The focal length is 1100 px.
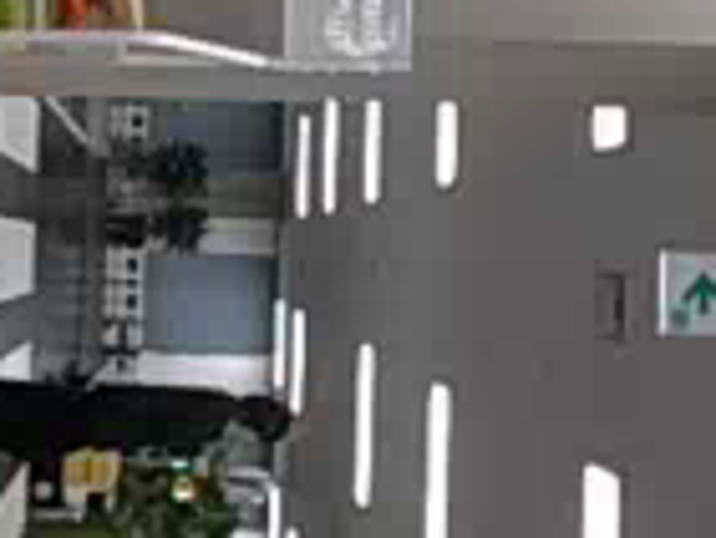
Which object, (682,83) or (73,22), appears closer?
(73,22)

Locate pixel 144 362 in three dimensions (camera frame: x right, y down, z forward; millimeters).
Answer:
(-2102, 929, 10708)

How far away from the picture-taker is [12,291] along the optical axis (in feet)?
24.329

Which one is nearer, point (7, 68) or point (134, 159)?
point (7, 68)

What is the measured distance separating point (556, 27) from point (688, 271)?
1.270 metres

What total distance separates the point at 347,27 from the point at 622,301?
9.062 ft

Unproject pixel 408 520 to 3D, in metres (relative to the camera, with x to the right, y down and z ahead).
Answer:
(0.288, 1.651, 7.584)

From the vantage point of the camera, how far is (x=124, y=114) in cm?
1062.8

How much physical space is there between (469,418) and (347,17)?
4753 mm

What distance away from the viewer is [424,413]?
7382mm

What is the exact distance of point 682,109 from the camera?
2948mm

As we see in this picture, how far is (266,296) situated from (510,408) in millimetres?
5477

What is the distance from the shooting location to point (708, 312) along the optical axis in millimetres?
3263

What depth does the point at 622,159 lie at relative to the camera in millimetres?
4271

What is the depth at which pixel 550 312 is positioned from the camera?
197.78 inches

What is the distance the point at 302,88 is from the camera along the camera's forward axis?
8.742 ft

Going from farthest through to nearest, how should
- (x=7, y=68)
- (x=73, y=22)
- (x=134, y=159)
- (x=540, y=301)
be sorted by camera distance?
(x=134, y=159)
(x=540, y=301)
(x=7, y=68)
(x=73, y=22)

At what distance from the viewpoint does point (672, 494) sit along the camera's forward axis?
3862 mm

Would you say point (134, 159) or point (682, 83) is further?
point (134, 159)

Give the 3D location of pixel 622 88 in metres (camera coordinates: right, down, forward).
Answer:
(0.581, -0.416, 2.688)

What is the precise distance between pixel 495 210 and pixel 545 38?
366.8 cm

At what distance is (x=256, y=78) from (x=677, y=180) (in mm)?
1780

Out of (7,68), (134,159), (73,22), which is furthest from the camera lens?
(134,159)
